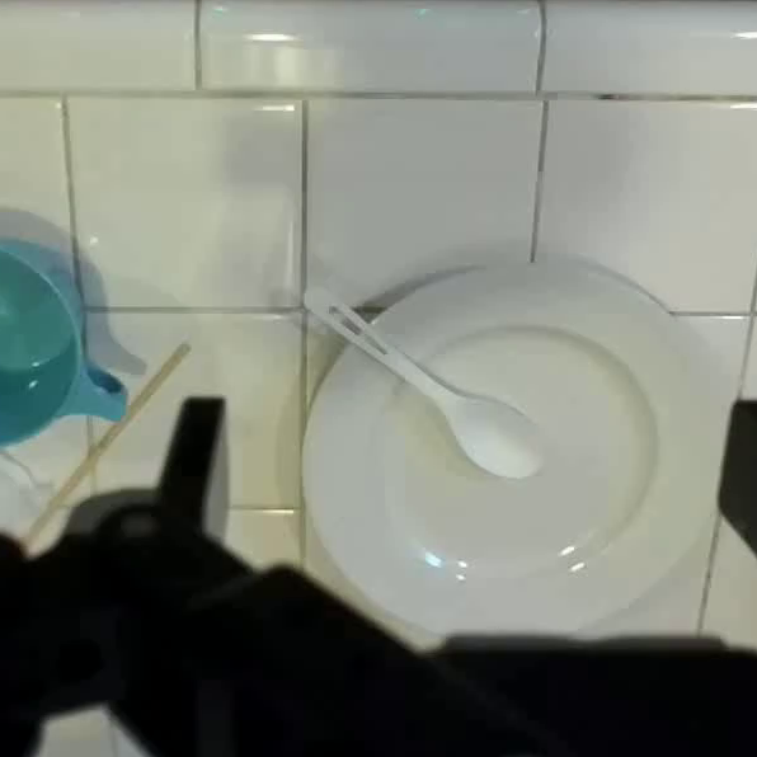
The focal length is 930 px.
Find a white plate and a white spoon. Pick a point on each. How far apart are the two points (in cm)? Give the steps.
White plate: at (487, 554), depth ~ 50.3 cm
White spoon: at (498, 436), depth ~ 48.1 cm
Offset in the image plane ~ 6.6 cm
Depth offset = 50.3 - 48.1 = 2.2 cm
Total distance = sqrt(offset in the image plane**2 + depth offset**2) = sqrt(6.6**2 + 2.2**2) = 7.0 cm
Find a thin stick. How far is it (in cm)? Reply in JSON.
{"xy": [177, 357], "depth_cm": 47.5}
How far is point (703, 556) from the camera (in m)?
0.511
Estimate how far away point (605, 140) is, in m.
0.435
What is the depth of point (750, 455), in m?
0.153
